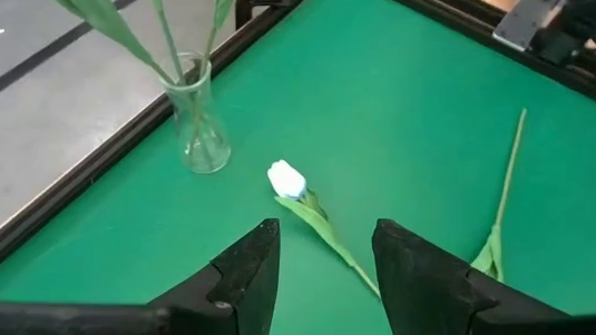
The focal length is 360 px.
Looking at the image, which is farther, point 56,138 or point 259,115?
point 56,138

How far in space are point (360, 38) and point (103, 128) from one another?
1.370 meters

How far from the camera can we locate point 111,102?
1.629 metres

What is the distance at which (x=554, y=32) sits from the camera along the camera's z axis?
521 millimetres

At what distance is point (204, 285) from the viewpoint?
2.51 inches

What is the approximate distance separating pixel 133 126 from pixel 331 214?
26.6 cm

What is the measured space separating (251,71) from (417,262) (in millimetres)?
482

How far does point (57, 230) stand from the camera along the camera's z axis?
38.2 centimetres

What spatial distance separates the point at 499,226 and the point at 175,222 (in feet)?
1.225

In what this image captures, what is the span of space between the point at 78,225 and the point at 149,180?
90 millimetres

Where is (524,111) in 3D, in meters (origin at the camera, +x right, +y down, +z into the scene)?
(0.324, -0.080, 0.529)

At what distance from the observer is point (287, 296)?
0.372 m

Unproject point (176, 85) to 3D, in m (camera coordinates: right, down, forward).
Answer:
(-0.106, -0.072, 0.312)

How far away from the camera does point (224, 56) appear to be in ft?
1.685

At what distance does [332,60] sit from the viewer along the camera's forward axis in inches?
21.52

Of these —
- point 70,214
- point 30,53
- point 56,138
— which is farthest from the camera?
point 30,53

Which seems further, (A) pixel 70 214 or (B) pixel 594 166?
(B) pixel 594 166

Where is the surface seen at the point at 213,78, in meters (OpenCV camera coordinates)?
(-0.121, -0.126, 0.510)

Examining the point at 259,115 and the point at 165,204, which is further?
the point at 259,115

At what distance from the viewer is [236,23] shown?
0.577 m

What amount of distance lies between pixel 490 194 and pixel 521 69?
0.245m

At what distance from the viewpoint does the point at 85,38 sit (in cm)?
181.8

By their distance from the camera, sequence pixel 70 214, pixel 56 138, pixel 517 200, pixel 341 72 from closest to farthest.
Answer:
pixel 70 214 < pixel 517 200 < pixel 341 72 < pixel 56 138
